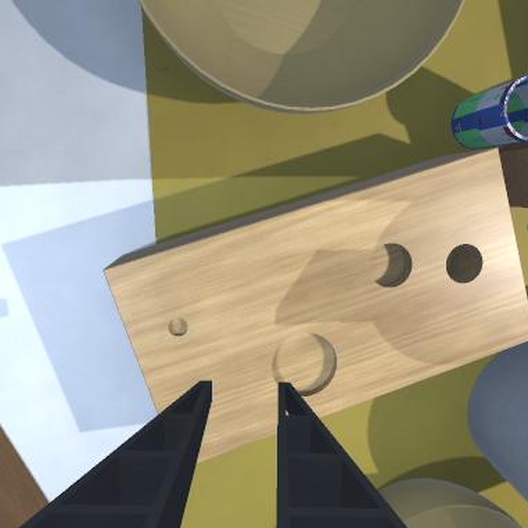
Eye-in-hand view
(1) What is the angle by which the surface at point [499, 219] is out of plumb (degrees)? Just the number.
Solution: 90
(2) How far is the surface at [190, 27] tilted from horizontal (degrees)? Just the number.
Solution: 42
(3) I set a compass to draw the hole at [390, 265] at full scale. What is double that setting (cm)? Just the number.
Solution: 2.2
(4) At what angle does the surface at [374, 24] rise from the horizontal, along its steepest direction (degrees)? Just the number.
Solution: 38
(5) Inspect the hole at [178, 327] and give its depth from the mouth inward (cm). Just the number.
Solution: 0.3
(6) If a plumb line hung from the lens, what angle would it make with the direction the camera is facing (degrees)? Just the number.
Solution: 11
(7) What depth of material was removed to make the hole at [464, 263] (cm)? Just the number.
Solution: 3.0
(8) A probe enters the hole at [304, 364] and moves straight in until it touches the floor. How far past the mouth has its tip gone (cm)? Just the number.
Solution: 0.6
